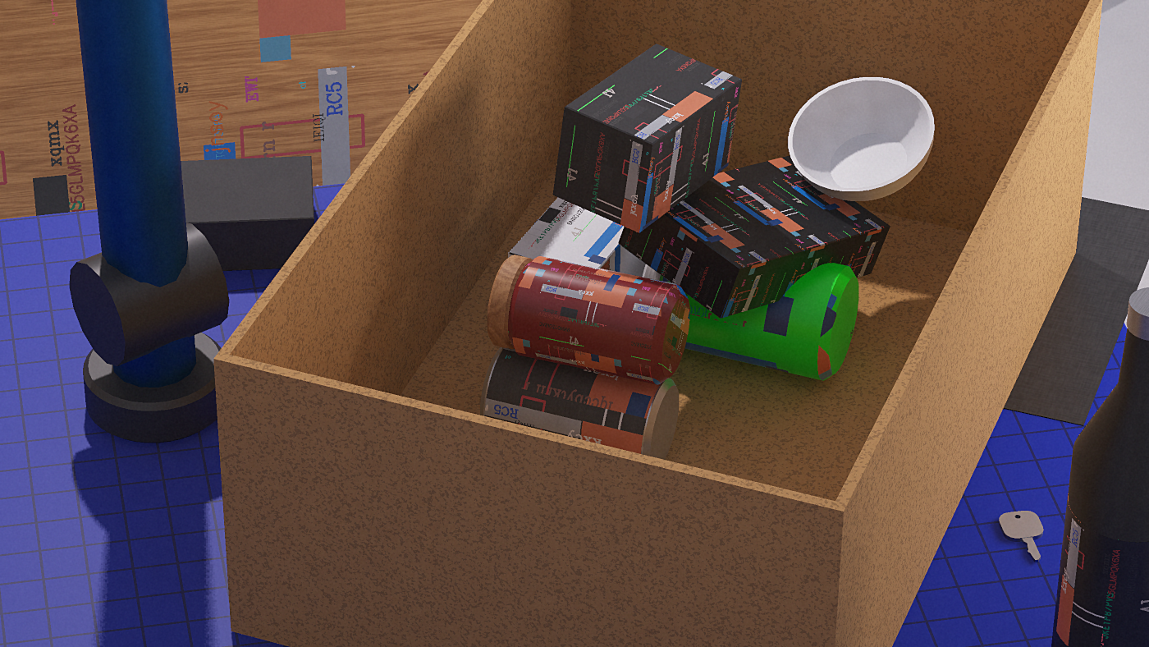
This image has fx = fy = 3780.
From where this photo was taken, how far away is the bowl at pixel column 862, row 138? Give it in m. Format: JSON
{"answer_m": 2.7}

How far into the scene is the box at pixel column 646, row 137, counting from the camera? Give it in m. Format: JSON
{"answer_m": 2.5}

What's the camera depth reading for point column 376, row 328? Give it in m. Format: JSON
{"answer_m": 2.5}

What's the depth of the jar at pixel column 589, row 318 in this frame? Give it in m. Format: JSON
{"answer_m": 2.5}

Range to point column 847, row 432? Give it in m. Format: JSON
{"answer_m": 2.6}

